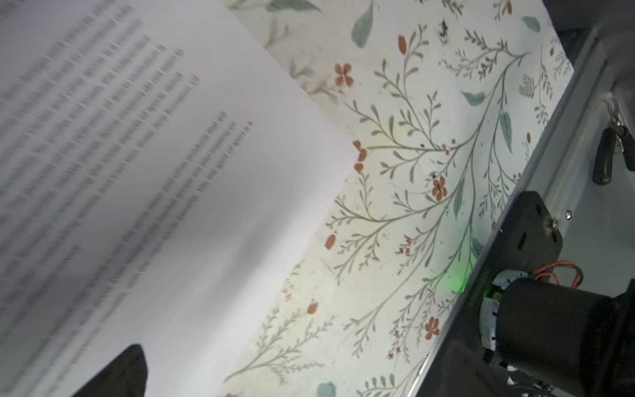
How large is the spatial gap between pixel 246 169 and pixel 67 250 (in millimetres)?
83

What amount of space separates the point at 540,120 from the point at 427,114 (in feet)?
0.477

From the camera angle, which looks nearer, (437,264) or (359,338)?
(359,338)

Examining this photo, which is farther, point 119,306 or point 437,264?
point 437,264

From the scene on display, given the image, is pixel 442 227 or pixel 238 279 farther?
pixel 442 227

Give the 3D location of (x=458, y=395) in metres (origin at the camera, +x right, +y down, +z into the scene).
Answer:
(0.040, 0.052, 0.091)

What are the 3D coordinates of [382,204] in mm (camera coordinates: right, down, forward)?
(41, 4, 200)

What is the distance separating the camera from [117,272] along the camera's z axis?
0.125 metres

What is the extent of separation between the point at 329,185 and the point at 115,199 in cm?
10.9

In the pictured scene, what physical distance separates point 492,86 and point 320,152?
172 mm

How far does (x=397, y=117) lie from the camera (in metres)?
0.205

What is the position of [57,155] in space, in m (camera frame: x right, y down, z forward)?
(-0.105, -0.016, 0.113)

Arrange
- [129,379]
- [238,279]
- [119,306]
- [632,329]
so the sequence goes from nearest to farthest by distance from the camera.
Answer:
[129,379]
[119,306]
[238,279]
[632,329]

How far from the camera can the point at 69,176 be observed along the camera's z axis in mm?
116

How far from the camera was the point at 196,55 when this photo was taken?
0.458 ft

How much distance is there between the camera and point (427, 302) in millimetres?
222

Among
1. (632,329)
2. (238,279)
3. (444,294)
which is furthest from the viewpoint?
(444,294)

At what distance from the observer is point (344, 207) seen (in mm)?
185

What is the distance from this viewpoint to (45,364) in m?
0.113

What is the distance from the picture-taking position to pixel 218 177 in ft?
0.480

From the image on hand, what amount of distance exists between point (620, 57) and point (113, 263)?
50.8 centimetres

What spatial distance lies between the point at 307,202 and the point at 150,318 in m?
0.094

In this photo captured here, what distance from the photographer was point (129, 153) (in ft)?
0.415
